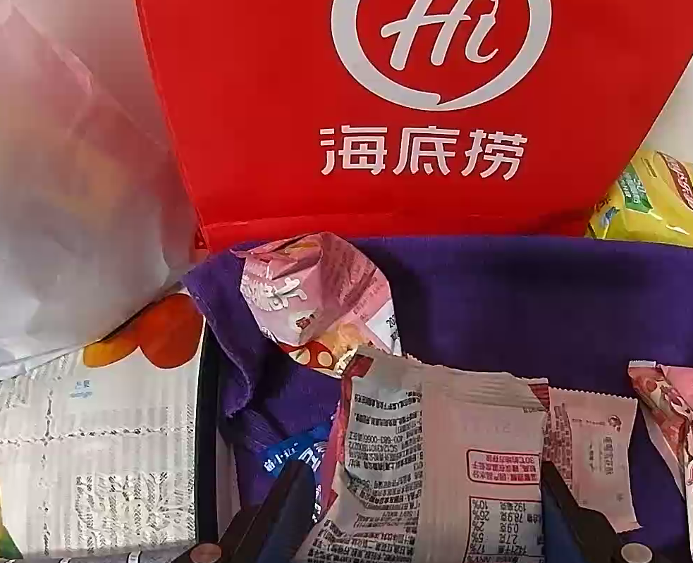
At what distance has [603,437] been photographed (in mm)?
168

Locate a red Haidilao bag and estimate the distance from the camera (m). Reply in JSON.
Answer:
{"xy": [426, 52], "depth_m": 0.152}

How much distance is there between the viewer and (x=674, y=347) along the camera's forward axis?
214 mm

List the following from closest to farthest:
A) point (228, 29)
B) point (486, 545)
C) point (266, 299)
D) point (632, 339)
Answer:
point (486, 545) → point (228, 29) → point (266, 299) → point (632, 339)

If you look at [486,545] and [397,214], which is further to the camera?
[397,214]

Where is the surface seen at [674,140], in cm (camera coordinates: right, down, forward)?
(28.3, -14.5, 29.6)

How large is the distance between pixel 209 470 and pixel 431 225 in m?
0.161

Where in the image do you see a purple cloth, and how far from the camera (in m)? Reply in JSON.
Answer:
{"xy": [539, 306], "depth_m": 0.234}

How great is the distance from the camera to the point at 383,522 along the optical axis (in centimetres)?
8.5

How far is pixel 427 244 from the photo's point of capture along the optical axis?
227mm

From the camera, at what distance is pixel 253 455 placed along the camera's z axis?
18.0 centimetres

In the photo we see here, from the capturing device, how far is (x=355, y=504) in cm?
9.1

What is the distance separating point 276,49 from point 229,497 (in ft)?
0.594

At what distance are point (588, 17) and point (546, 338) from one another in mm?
170

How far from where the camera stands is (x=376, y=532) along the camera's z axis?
8.4cm

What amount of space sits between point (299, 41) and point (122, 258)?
0.459 ft

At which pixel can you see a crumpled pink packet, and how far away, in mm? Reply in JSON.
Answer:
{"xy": [314, 299], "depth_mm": 166}

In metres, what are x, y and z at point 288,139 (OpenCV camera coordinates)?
(-0.026, -0.062, 0.183)

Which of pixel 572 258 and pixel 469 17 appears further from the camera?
pixel 572 258

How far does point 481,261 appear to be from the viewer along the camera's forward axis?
23.2 cm
